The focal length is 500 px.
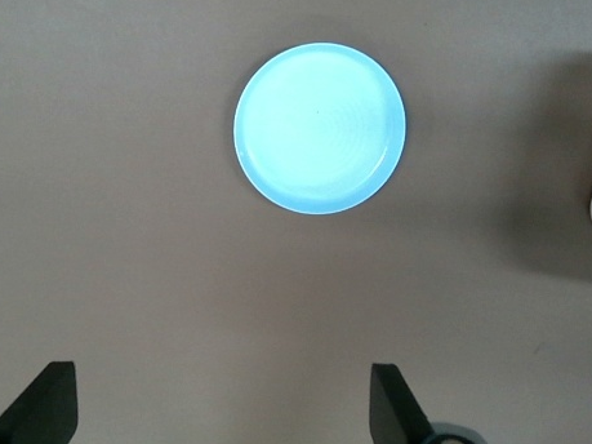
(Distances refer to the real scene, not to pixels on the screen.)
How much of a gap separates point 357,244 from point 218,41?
28.0 centimetres

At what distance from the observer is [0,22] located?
50.8cm

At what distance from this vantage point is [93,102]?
538mm

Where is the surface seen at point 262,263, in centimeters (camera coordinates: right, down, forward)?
(-4.1, 5.0, 60.5)

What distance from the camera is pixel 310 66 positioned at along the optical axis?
0.531 metres

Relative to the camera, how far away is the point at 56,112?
1.771 feet

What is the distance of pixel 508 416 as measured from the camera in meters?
0.682

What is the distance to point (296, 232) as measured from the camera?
59.4cm

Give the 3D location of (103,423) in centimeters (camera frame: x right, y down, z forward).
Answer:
(-26.2, 27.5, 66.8)

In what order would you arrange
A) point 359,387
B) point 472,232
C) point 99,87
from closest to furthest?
point 99,87 → point 472,232 → point 359,387

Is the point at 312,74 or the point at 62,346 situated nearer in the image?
the point at 312,74

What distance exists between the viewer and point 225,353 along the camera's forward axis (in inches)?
25.20

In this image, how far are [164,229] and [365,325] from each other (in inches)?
10.82

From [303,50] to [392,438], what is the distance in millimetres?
455

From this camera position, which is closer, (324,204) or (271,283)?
(324,204)

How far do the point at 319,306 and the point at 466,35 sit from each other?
1.143 ft

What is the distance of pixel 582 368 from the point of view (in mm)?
663

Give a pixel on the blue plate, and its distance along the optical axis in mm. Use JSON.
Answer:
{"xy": [319, 128], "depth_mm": 553}
